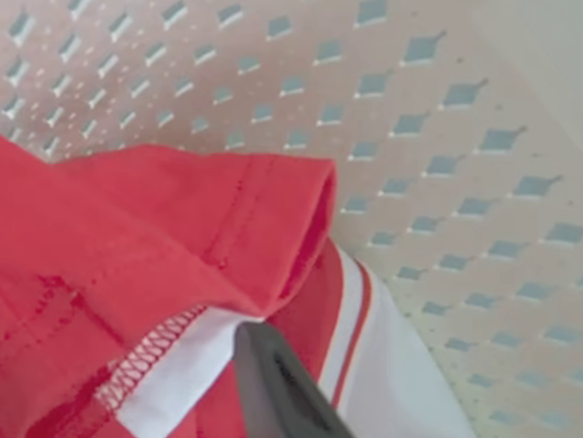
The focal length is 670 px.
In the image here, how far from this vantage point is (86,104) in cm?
14.5

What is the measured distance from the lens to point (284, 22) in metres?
0.13

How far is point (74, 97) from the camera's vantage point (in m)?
0.14

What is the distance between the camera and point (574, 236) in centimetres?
13.9

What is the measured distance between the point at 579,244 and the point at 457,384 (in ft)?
0.17

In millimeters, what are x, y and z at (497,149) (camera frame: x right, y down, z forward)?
(35, -12, 138)

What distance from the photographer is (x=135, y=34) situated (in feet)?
0.43

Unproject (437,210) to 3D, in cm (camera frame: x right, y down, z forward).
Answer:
(2.8, -0.1, 15.3)

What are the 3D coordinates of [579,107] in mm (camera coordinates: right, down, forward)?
(44, -17, 126)

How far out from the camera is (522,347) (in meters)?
0.16

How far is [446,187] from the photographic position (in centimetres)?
14.9

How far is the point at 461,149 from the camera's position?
142 mm

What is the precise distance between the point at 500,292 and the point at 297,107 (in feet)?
0.19

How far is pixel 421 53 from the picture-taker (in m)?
0.13
